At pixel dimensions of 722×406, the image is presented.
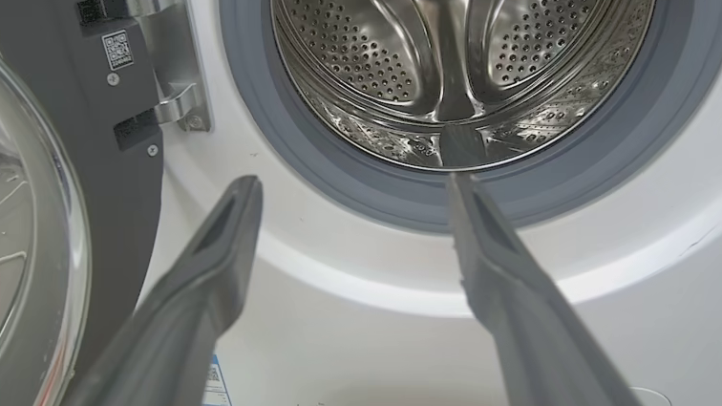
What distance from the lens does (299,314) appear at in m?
0.46

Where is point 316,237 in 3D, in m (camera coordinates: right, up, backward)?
(-0.040, -0.030, -0.426)

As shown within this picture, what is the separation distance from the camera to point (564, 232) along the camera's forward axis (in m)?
0.39

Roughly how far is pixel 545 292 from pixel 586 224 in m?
0.35

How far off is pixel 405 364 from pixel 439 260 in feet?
0.43

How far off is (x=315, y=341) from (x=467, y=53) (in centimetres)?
45.9

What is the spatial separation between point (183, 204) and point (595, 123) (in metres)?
0.35

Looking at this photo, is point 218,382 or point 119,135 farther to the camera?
point 218,382

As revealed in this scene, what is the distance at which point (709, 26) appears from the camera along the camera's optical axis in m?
0.28

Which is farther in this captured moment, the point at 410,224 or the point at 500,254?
the point at 410,224

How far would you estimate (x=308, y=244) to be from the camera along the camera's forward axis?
1.413 feet

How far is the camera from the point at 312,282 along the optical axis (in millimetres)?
434

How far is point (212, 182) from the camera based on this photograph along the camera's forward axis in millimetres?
400

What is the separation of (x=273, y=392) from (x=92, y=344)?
0.28 m

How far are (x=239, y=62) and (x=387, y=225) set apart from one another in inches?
7.19

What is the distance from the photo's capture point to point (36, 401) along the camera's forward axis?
0.715 feet

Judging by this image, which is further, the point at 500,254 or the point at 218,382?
the point at 218,382

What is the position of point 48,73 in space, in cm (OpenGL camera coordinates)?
(-16.5, 6.8, -24.1)

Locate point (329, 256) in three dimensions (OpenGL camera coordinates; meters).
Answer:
(-0.029, -0.049, -0.437)

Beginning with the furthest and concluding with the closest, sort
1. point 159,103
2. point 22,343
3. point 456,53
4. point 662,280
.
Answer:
point 456,53 → point 662,280 → point 159,103 → point 22,343

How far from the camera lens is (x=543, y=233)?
397mm

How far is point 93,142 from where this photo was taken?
0.28 meters

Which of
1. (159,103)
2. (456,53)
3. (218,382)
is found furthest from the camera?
(456,53)
